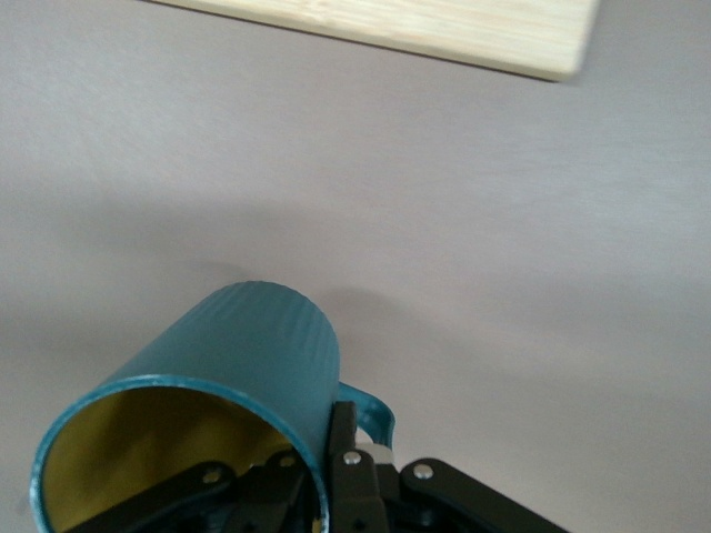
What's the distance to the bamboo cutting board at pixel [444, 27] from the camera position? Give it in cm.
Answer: Around 22.7 centimetres.
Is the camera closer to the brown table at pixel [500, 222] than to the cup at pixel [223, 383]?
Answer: No.
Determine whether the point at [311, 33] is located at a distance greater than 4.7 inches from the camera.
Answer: Yes.
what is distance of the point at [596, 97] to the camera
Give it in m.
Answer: Estimated at 0.239 metres.
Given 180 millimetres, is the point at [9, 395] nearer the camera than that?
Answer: No.
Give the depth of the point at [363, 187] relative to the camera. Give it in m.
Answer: 0.255 metres from the camera.
